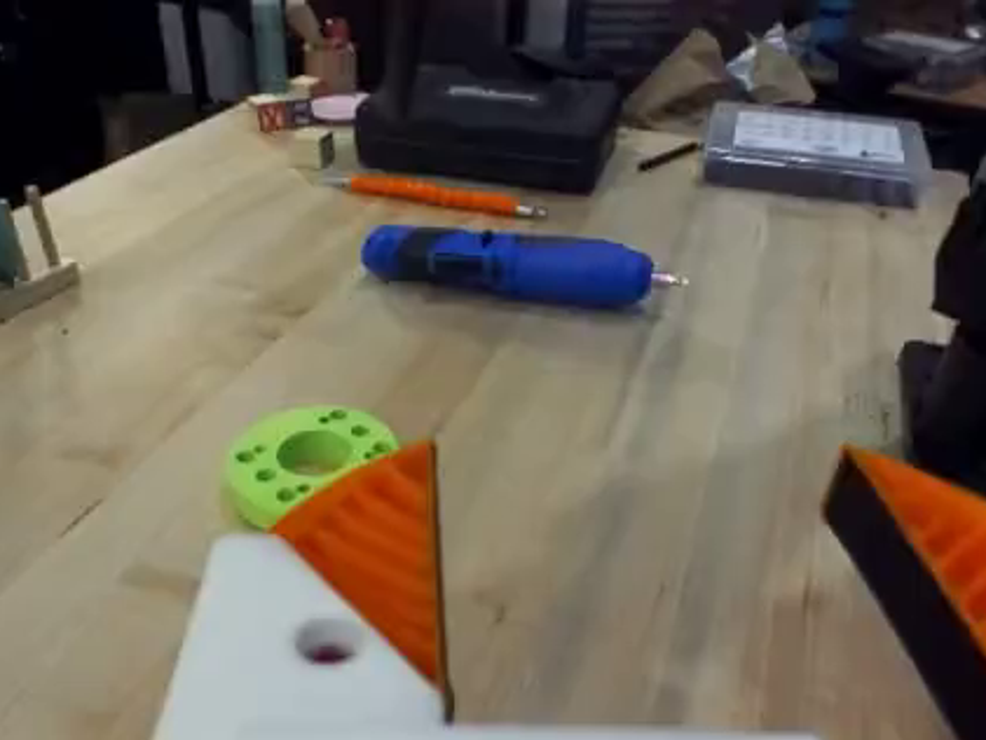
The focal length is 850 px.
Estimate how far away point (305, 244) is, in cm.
68.5
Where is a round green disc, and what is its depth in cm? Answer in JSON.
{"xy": [310, 457], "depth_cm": 45.4}
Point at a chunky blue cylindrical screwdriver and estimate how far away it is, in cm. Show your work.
Pixel: (502, 265)
Edges: (361, 247), (670, 283)
Span in pixels = sqrt((670 - 361)^2 + (283 - 247)^2) = 311 px
Physical span: about 22.9 cm
Distance = focal length * physical span / span in pixels = 850 * 22.9 / 311 = 62.6 cm
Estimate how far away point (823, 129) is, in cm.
85.6
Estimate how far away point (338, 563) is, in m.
0.15
